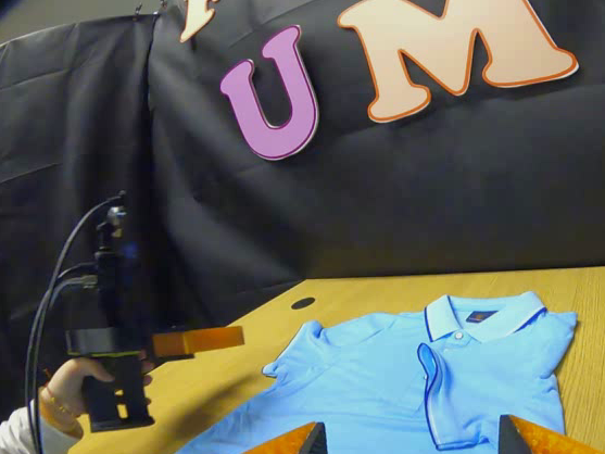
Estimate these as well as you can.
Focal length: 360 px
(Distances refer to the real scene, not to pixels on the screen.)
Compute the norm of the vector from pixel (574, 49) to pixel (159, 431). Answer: Approximately 86.0 cm.
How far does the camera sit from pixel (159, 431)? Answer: Approximately 38.4 cm.
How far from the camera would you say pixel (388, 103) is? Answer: Approximately 56.2 cm.
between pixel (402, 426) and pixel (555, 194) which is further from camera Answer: Pixel (555, 194).
